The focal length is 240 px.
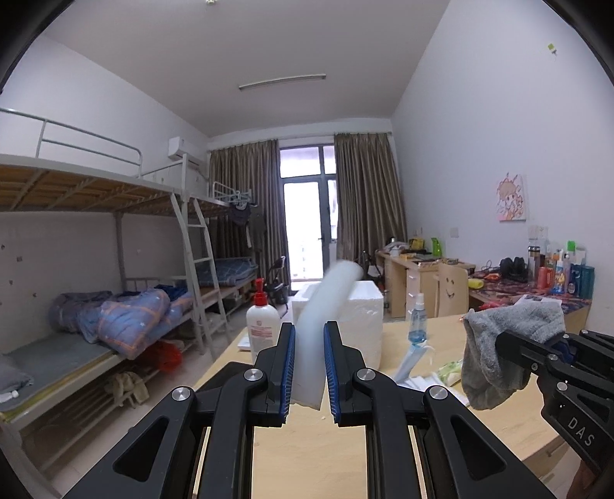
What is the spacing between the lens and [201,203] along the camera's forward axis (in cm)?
237.6

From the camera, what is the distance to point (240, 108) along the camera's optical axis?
3148 millimetres

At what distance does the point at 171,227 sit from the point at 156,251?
48.3 cm

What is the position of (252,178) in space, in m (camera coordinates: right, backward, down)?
(-0.918, -3.824, -1.198)

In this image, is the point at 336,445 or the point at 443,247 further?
the point at 443,247

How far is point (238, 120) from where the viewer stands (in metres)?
3.49

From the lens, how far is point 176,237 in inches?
119.92

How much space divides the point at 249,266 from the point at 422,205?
2620 millimetres

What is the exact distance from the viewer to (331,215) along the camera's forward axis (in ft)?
12.81

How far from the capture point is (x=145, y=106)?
2155 mm

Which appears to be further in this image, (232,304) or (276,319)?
(232,304)

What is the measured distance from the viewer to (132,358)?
94.7 cm

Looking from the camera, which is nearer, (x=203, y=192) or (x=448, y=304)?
(x=448, y=304)

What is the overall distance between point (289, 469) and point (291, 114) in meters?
4.18

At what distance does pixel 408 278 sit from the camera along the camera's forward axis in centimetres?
198.6

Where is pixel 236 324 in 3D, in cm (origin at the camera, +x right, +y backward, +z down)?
(-83.9, -263.1, 88.1)

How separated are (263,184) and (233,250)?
1.21m

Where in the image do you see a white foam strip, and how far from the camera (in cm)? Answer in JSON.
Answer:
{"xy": [325, 307], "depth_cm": 12.9}
